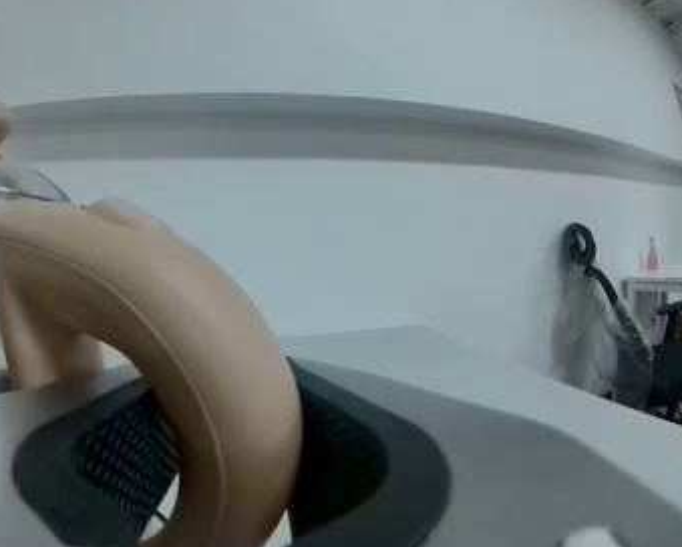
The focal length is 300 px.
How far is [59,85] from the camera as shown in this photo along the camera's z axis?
509 mm

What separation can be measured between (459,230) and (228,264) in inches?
33.60

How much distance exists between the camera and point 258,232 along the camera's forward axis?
920mm

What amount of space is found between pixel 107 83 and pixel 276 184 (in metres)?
0.61

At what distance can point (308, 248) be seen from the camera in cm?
98.2

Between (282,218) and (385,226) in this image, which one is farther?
(385,226)

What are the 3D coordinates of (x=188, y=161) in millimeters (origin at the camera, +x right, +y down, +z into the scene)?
(-466, -343, 816)

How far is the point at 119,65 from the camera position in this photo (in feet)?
1.87

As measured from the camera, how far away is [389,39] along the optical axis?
2.806 ft

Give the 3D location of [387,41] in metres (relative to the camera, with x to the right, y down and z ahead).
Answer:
(0.200, -0.744, 0.853)

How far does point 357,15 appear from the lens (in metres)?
0.81

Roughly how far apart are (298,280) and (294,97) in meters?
0.57

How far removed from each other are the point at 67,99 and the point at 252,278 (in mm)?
797

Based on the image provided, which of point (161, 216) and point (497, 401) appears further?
point (161, 216)

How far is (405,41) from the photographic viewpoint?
0.88 meters

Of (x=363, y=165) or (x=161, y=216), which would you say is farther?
(x=363, y=165)

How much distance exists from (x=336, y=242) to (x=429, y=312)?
0.44 meters

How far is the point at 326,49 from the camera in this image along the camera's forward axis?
30.87 inches

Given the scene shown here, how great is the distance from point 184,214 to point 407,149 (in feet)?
2.67

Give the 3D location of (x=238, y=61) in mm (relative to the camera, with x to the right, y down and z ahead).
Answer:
(-263, -604, 696)

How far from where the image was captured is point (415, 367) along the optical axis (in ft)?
2.60
